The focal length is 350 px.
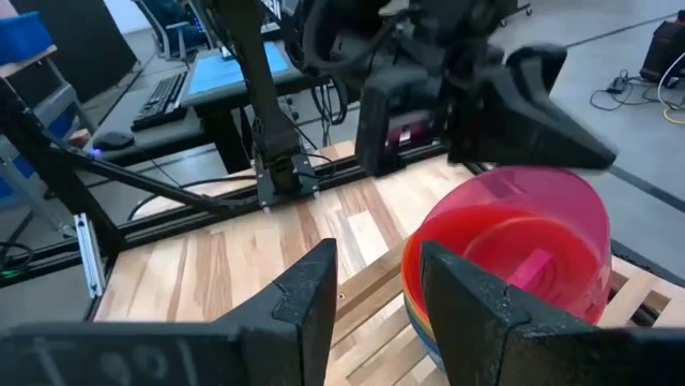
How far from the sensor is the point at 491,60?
0.195m

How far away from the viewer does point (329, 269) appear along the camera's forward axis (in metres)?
0.086

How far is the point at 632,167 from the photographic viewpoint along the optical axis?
1.892 meters

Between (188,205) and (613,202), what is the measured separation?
6.364 feet

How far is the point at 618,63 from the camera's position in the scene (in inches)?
114.90

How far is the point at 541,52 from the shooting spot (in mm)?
202

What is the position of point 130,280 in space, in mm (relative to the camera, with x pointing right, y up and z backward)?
(-407, -160, -645)

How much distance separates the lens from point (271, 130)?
0.624m

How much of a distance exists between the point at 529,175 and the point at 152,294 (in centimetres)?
63.5

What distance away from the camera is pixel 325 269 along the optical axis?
0.083 meters

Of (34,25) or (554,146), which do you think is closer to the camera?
(554,146)

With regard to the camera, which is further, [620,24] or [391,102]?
[620,24]

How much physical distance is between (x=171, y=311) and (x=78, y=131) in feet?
10.538

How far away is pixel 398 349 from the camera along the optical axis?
0.900 ft

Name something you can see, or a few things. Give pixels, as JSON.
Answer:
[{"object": "red bowl", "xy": [514, 241]}]

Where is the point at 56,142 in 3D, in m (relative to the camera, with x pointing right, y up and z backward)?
(-0.488, 0.089, -0.576)

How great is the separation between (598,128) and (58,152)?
2.717 metres

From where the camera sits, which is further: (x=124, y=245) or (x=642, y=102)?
(x=642, y=102)
